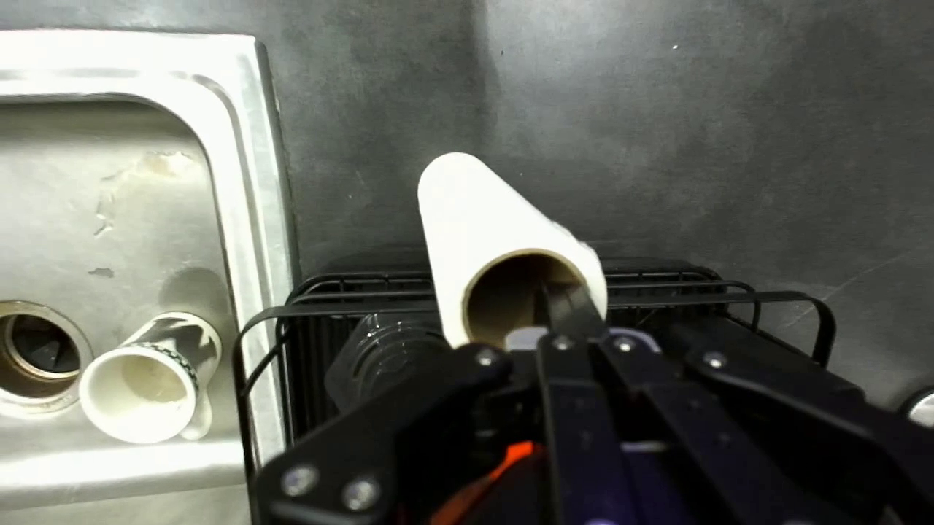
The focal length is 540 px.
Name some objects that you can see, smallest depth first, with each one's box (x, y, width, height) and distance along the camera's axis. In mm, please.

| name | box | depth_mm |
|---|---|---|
| black dish rack | [269, 258, 566, 188] | 334 |
| stainless steel sink | [0, 31, 294, 494] | 466 |

